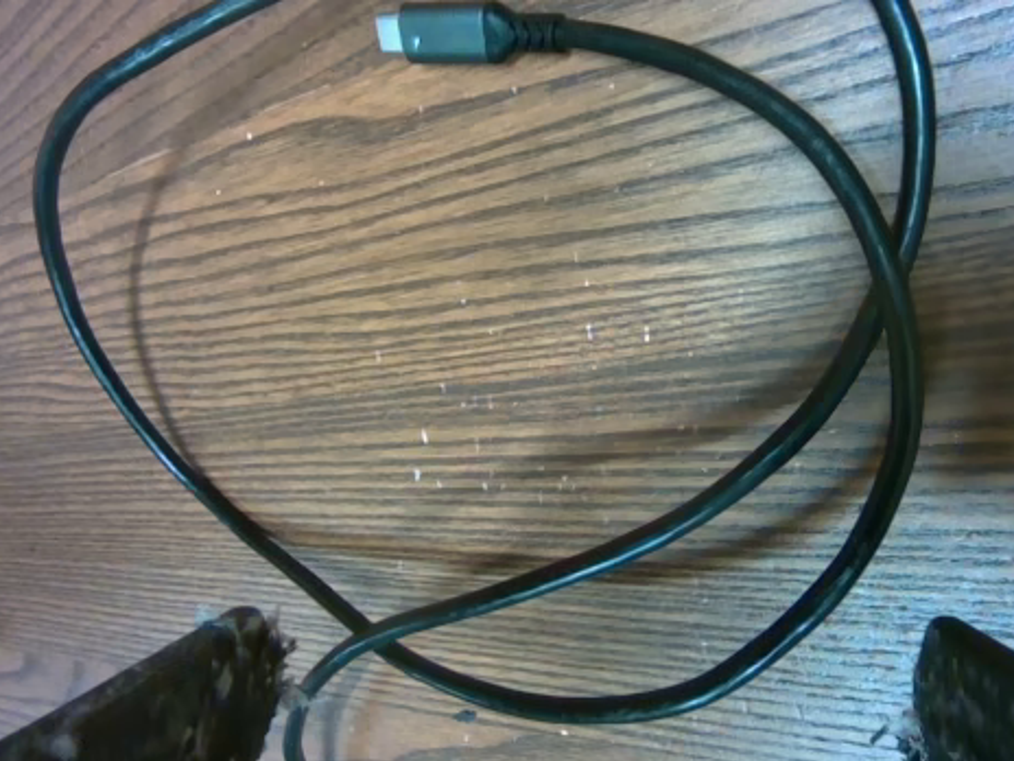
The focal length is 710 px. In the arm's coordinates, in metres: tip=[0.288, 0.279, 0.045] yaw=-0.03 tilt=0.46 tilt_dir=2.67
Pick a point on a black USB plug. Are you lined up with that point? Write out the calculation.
Black USB plug: at (479, 36)
Spot straight below the gripper: (696, 536)
Gap right in the image ≈ -0.049 m
Gap up in the image ≈ 0.091 m
Image right, in the arm's axes = (cos(yaw), sin(yaw)) = (cos(-0.03), sin(-0.03)) = (1.000, -0.030)
Image up, in the arm's axes = (-sin(yaw), cos(yaw)) = (0.030, 1.000)
Move = gap right * image right + gap up * image up = -0.049 * (1.000, -0.030) + 0.091 * (0.030, 1.000) = (-0.046, 0.092) m
Target = tip + move = (0.288, 0.279) + (-0.046, 0.092) = (0.242, 0.371) m
Distance to move = sqrt((-0.046)^2 + 0.092^2) = 0.103 m
Lined up (within 0.02 m)? 0.103 >= 0.02, so no
